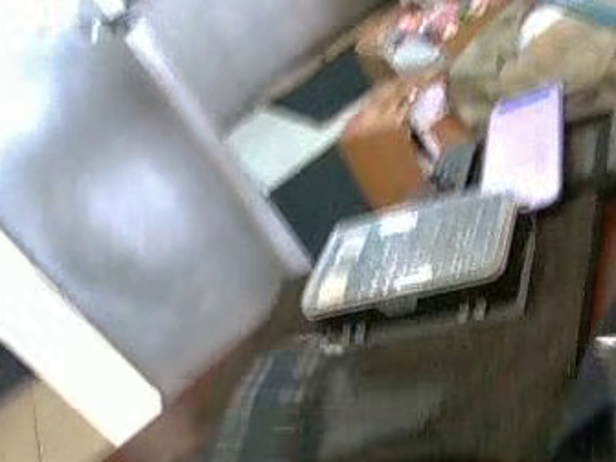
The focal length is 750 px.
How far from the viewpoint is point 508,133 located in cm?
62.2

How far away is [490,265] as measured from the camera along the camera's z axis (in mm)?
467

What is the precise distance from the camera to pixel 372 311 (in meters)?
0.532

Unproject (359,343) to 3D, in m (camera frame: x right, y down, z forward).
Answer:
(0.039, 0.083, 0.552)

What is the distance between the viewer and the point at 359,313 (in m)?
0.538

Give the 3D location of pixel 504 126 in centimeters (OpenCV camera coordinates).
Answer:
(17.0, -9.1, 63.5)

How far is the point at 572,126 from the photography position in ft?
1.970

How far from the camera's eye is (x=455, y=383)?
0.464 m

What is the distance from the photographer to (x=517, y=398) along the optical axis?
42.5cm

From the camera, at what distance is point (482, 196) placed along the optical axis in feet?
1.731

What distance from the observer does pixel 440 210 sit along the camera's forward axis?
54.6 cm

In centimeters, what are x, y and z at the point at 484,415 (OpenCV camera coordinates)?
(10.4, 10.9, 43.2)
